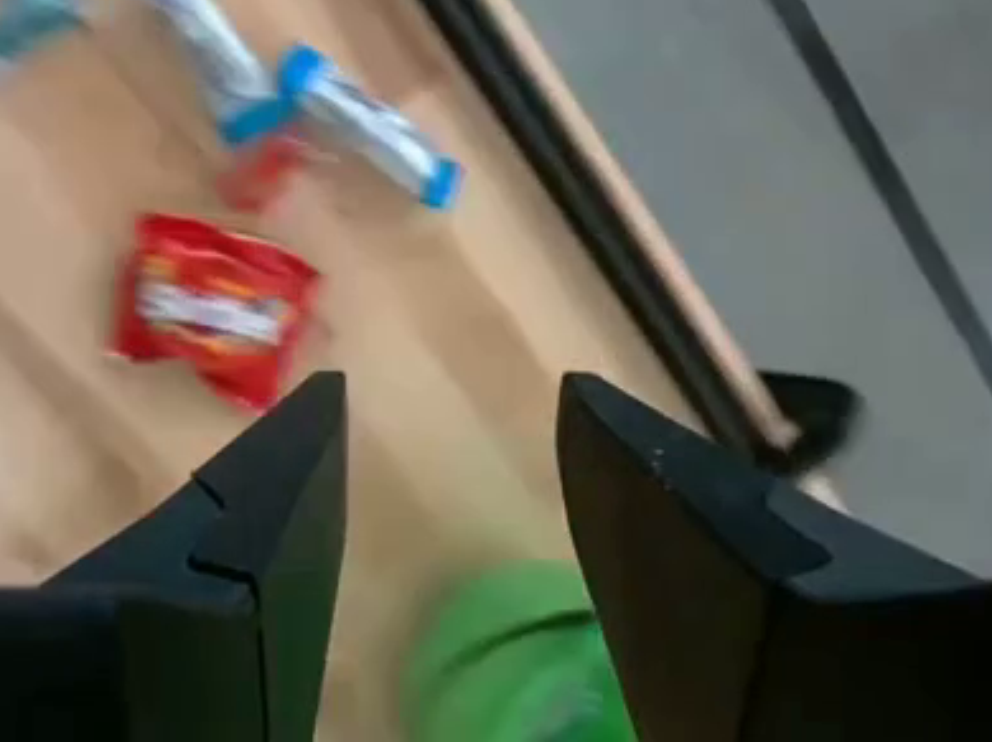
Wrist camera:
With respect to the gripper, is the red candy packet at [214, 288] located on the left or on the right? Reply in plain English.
Aligning the TCP with the red candy packet at [214, 288] requires a shift to the left.
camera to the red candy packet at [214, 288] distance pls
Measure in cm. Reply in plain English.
The distance from the camera to the red candy packet at [214, 288] is 33.8 cm.
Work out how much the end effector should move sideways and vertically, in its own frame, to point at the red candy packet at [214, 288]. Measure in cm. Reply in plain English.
To center the red candy packet at [214, 288] on the tool axis, the gripper moves 8.4 cm left and 6.6 cm down.
